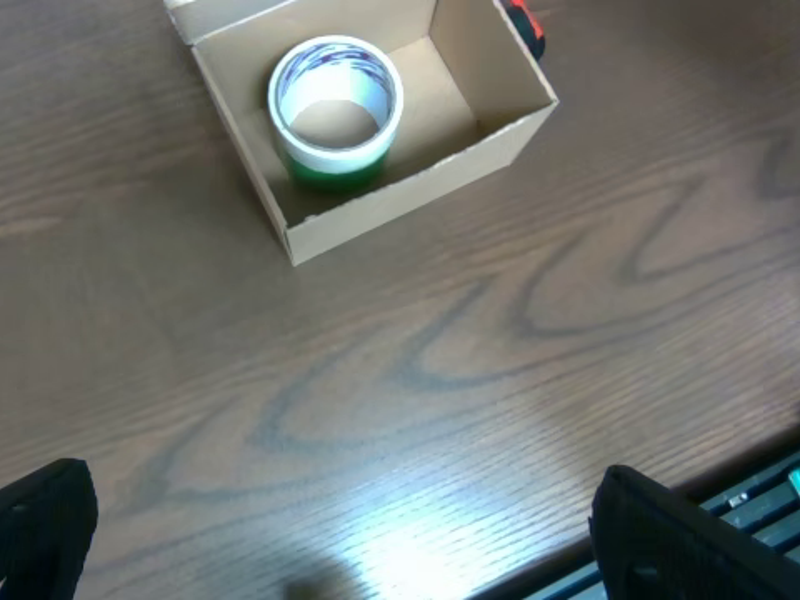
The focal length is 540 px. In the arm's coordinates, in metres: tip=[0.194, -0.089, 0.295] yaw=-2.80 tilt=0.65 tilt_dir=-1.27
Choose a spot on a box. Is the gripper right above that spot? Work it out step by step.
Box: at (479, 94)
Spot straight below the gripper: (326, 426)
Offset right in the image ≈ 0.113 m
Offset up in the image ≈ 0.250 m
Image right, in the arm's axes = (cos(yaw), sin(yaw)) = (cos(-2.80), sin(-2.80)) = (-0.942, -0.335)
Image up, in the arm's axes = (-sin(yaw), cos(yaw)) = (0.335, -0.942)
Move = offset right × image right + offset up × image up = 0.113 × (-0.942, -0.335) + 0.250 × (0.335, -0.942) = (-0.023, -0.273) m
Target = tip + move = (0.194, -0.089) + (-0.023, -0.273) = (0.171, -0.362) m
Distance to move = √((-0.023)² + (-0.273)²) = 0.274 m
Lined up (within 0.02 m)? 0.274 ≥ 0.02, so no
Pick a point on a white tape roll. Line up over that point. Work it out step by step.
White tape roll: at (334, 67)
Spot straight below the gripper: (326, 426)
Offset right in the image ≈ 0.002 m
Offset up in the image ≈ 0.253 m
Image right, in the arm's axes = (cos(yaw), sin(yaw)) = (cos(-2.80), sin(-2.80)) = (-0.942, -0.335)
Image up, in the arm's axes = (-sin(yaw), cos(yaw)) = (0.335, -0.942)
Move = offset right × image right + offset up × image up = 0.002 × (-0.942, -0.335) + 0.253 × (0.335, -0.942) = (0.083, -0.239) m
Target = tip + move = (0.194, -0.089) + (0.083, -0.239) = (0.277, -0.328) m
Distance to move = √(0.083² + (-0.239)²) = 0.253 m
Lined up already (within 0.02 m)? 0.253 ≥ 0.02, so no
